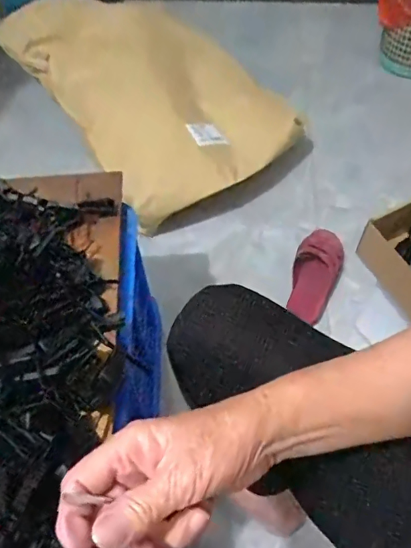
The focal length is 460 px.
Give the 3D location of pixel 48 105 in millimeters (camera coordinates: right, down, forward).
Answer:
(-384, -414, 1152)

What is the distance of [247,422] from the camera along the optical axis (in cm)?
27.3

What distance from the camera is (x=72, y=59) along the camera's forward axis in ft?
3.405

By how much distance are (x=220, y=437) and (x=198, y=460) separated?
1.8 centimetres

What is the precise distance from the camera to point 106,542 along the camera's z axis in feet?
0.743

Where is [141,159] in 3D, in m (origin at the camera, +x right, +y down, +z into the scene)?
(-0.139, -0.248, 1.009)

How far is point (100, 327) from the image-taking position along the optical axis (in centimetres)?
50.4

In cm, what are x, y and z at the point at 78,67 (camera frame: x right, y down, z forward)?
(-28.3, -46.2, 104.9)

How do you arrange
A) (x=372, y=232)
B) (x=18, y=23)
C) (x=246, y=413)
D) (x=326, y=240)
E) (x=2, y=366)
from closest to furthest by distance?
(x=246, y=413) → (x=2, y=366) → (x=372, y=232) → (x=326, y=240) → (x=18, y=23)

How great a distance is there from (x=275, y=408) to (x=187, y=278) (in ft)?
2.199

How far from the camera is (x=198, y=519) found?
0.876 ft

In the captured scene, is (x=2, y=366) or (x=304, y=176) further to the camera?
(x=304, y=176)

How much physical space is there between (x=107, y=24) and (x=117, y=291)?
83.8cm

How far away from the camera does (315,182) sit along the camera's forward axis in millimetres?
1096

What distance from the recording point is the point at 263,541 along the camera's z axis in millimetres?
667

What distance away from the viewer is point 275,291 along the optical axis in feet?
3.069

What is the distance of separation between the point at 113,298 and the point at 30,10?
2.704ft

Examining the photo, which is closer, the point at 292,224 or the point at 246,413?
the point at 246,413

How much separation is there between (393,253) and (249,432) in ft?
1.417

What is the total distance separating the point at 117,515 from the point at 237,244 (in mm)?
789

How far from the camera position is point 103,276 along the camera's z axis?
54.8cm

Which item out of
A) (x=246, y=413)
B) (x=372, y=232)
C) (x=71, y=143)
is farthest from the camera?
(x=71, y=143)
